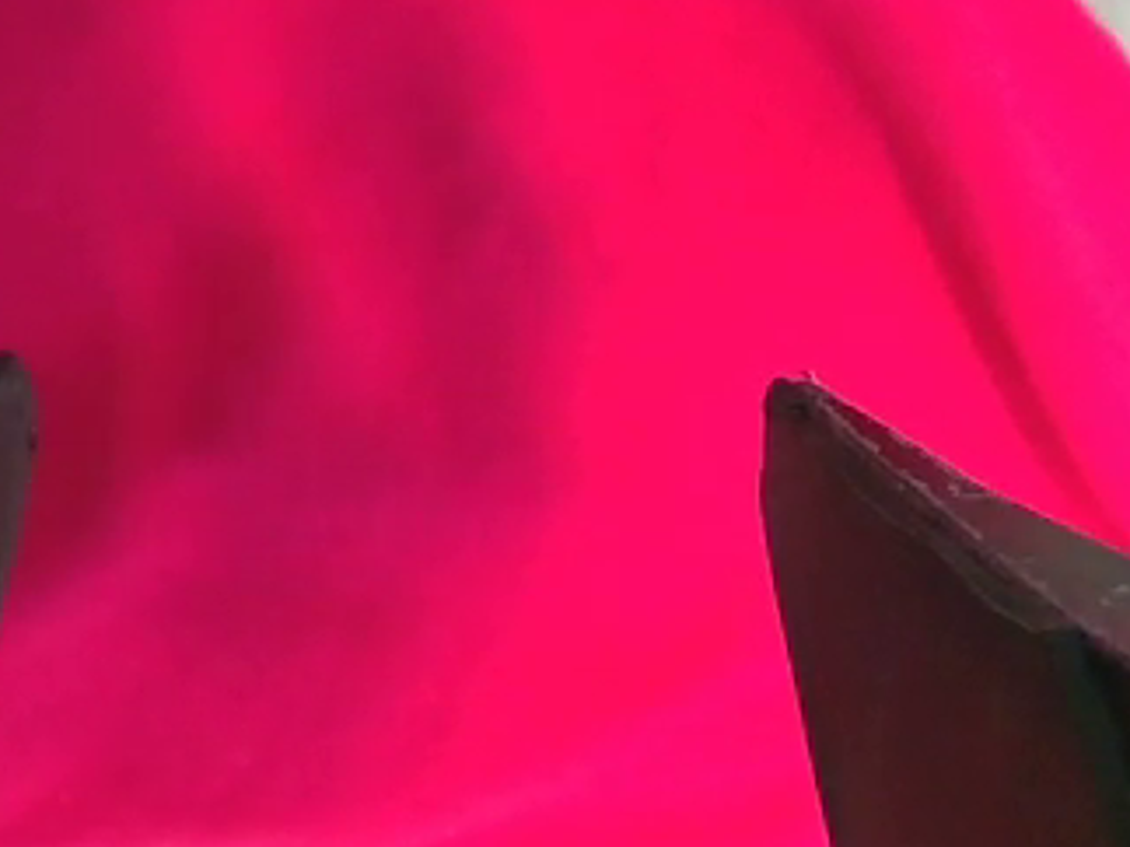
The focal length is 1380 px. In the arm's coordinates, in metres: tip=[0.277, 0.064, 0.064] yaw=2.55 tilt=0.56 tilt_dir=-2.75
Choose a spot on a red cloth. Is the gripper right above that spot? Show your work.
Red cloth: at (432, 47)
Going straight down, the gripper lands at: (286, 221)
Gap right in the picture ≈ 0.021 m
Gap up in the picture ≈ 0.024 m
Picture right, in the arm's axes = (cos(yaw), sin(yaw)) = (cos(2.55), sin(2.55)) = (-0.830, 0.558)
Picture up, in the arm's axes = (-sin(yaw), cos(yaw)) = (-0.558, -0.830)
Move = gap right × picture right + gap up × picture up = 0.021 × (-0.830, 0.558) + 0.024 × (-0.558, -0.830) = (-0.031, -0.008) m
Target = tip + move = (0.277, 0.064) + (-0.031, -0.008) = (0.246, 0.056) m
Distance to move = √((-0.031)² + (-0.008)²) = 0.032 m
Lined up (within 0.02 m)? 0.032 ≥ 0.02, so no
